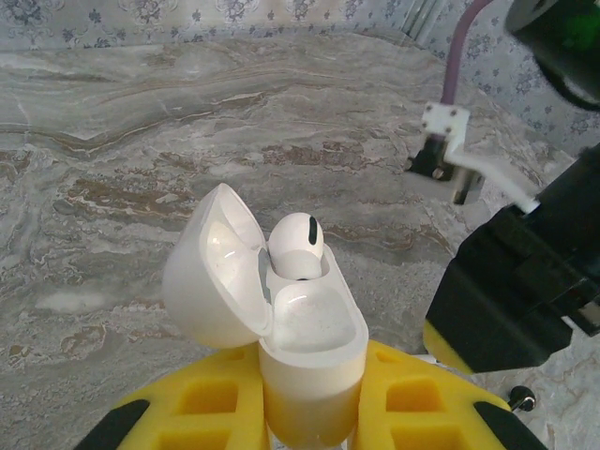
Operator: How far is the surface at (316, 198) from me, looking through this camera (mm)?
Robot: 328
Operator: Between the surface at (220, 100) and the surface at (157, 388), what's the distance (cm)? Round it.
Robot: 35
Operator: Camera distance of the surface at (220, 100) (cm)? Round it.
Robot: 37
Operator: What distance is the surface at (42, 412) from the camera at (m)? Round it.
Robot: 0.17
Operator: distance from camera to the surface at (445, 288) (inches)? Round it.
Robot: 7
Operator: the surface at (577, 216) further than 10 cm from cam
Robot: Yes.
